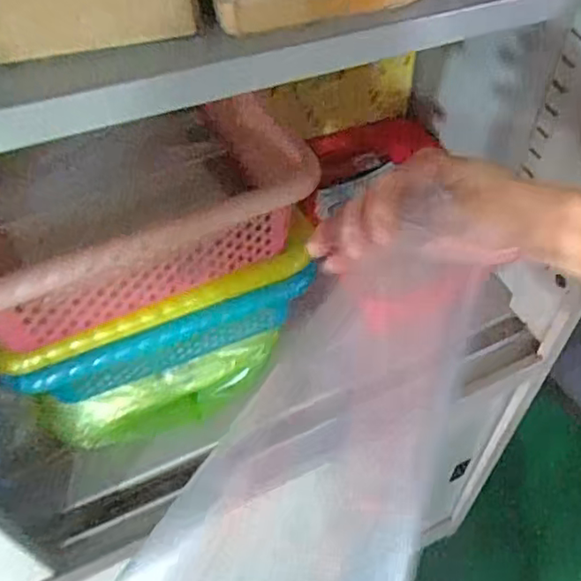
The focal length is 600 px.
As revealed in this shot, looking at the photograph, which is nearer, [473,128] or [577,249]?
[577,249]

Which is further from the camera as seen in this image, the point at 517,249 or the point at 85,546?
the point at 85,546

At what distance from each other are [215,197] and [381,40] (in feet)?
0.760

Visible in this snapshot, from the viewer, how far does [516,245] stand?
13.31 inches

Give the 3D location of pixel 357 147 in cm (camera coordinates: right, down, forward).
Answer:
(8.7, -18.5, 76.0)

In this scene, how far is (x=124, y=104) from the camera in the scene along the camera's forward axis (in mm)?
303

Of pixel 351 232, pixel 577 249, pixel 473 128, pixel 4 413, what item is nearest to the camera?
pixel 351 232

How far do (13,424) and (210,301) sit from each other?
0.228 meters

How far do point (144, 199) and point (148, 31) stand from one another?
0.231m

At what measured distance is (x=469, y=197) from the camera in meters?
0.315

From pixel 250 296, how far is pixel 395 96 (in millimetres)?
391

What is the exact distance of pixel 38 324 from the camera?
41.0 centimetres

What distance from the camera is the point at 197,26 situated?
1.018 ft

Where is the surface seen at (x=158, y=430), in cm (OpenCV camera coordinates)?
(-12.1, 13.0, 59.5)

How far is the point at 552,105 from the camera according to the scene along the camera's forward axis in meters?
0.509

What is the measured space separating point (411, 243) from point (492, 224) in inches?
2.33

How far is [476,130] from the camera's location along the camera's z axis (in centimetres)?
68.4

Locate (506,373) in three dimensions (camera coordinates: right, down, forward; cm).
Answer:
(24.5, 9.4, 66.3)

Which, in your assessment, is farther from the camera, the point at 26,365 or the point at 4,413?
the point at 4,413

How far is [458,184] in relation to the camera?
0.317 metres

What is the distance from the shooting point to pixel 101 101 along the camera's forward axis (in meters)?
0.297

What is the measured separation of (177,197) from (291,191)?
163 millimetres

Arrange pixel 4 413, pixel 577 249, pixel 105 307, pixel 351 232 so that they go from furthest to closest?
1. pixel 4 413
2. pixel 105 307
3. pixel 577 249
4. pixel 351 232
